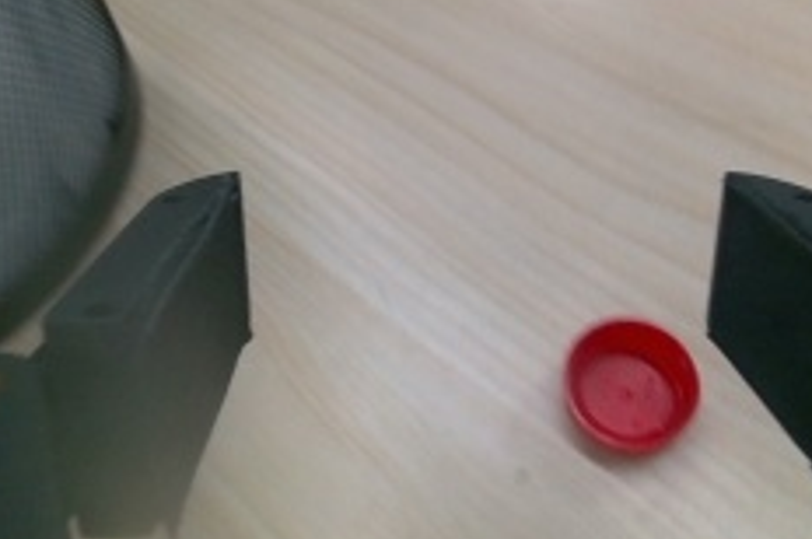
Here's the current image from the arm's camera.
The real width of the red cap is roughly 3.2 centimetres.
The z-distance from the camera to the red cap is 19.7 centimetres.
